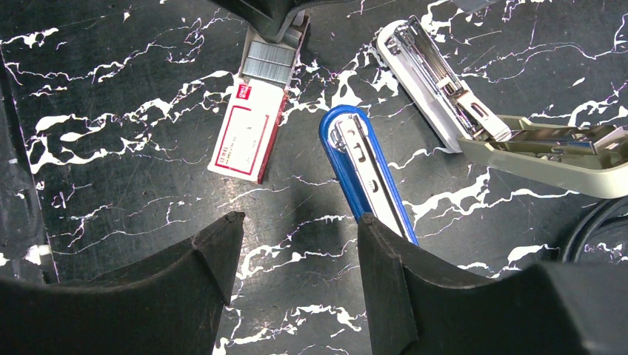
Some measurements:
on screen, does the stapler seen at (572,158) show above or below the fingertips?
above
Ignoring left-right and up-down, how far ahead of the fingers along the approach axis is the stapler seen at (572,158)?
0.5 inches
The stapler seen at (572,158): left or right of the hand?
right
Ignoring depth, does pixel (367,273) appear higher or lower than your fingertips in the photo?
lower
